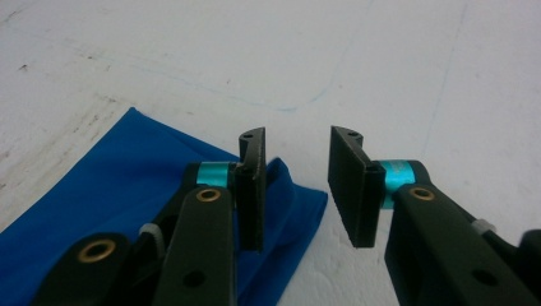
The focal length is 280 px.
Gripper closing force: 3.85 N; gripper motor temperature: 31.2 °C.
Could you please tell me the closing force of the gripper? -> The gripper's closing force is 3.85 N.
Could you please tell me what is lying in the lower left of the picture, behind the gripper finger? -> A blue cloth.
Depth comparison between point (18,92) and point (31,274): which is farther? Reply in plain English. -> That's point (18,92).
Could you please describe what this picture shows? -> A black robotic gripper with two open fingers is held over a blue cloth lying on a scuffed white surface.
What distance separates the blue cloth at (115,177) from the camera? Reply in plain English. -> Looks like 18.6 cm.
